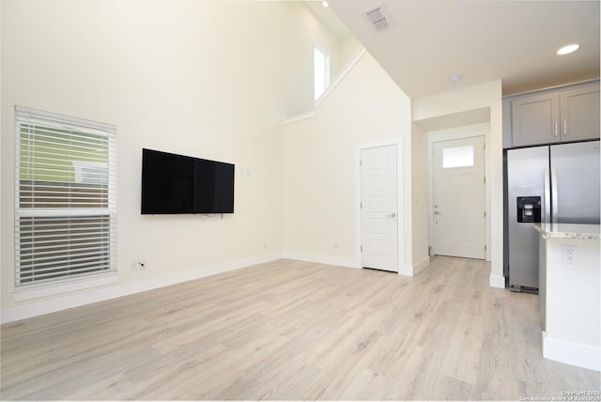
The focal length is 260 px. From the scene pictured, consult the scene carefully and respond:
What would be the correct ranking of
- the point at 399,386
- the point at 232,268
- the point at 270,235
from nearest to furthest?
1. the point at 399,386
2. the point at 232,268
3. the point at 270,235

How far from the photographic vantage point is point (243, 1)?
483 centimetres

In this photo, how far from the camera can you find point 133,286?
11.0ft

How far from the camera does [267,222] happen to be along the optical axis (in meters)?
5.33

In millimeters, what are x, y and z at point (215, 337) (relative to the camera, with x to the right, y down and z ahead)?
(-705, 1134, 2186)

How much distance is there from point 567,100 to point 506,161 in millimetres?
889

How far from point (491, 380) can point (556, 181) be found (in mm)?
2717

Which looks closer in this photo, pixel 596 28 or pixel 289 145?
pixel 596 28

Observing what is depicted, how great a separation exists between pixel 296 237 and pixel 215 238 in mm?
1755

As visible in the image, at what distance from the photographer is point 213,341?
2121mm

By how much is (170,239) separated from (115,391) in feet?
7.84

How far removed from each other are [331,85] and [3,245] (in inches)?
195

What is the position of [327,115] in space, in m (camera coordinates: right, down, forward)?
(0.52, -1.67, 5.11)

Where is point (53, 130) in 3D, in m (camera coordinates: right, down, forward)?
(-2.62, -0.75, 2.79)

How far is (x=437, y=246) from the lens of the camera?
227 inches

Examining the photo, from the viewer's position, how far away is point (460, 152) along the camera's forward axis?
5.52 m

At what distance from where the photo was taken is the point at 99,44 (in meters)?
3.06

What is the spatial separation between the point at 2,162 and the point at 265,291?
294cm

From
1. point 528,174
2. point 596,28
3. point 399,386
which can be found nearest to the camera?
point 399,386

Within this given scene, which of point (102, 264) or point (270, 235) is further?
point (270, 235)

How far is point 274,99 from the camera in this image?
18.2 feet

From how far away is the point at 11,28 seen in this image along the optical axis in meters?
2.51

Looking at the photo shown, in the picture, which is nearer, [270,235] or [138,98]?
[138,98]
